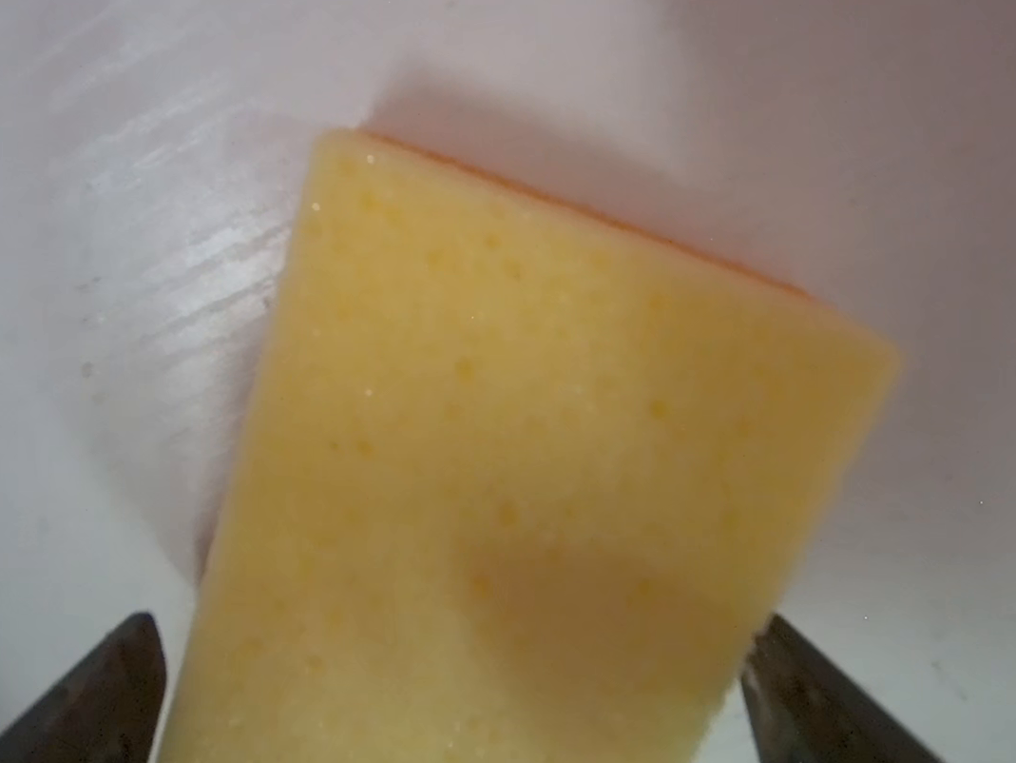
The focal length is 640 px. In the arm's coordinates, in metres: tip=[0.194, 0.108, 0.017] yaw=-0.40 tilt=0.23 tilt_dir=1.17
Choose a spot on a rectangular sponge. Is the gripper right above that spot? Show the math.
Rectangular sponge: at (501, 481)
Where the gripper would land: (448, 652)
Offset right in the image ≈ 0.006 m
Offset up in the image ≈ 0.034 m
Image right, in the arm's axes = (cos(yaw), sin(yaw)) = (cos(-0.40), sin(-0.40)) = (0.921, -0.389)
Image up, in the arm's axes = (-sin(yaw), cos(yaw)) = (0.389, 0.921)
Move = offset right * image right + offset up * image up = 0.006 * (0.921, -0.389) + 0.034 * (0.389, 0.921) = (0.019, 0.029) m
New position = tip + move = (0.194, 0.108) + (0.019, 0.029) = (0.213, 0.137) m
Distance to move = sqrt(0.019^2 + 0.029^2) = 0.035 m
Lined up (within 0.02 m)? 0.035 >= 0.02, so no
